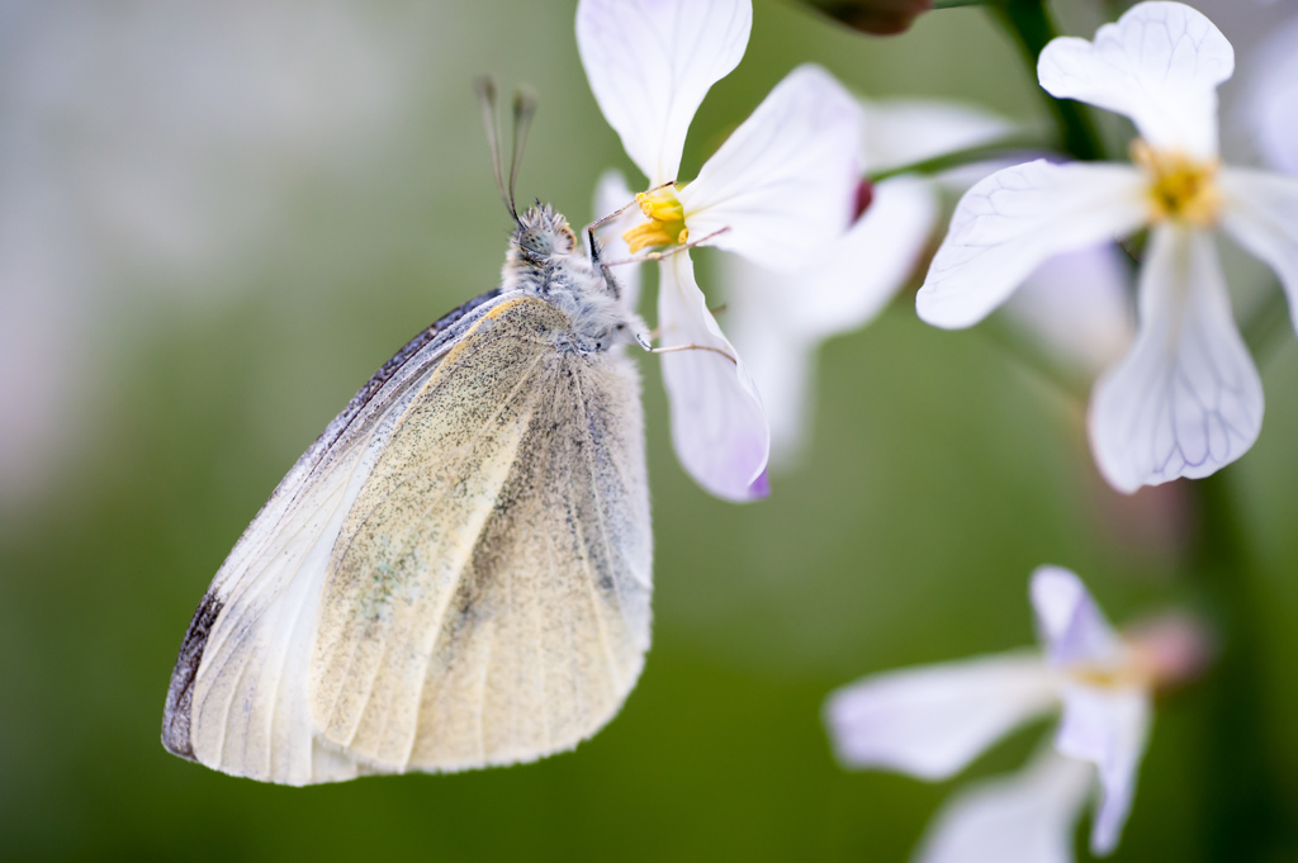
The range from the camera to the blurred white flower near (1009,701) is 7cm.
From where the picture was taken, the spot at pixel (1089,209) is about 6cm away.
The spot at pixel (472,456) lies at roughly 7cm from the camera.
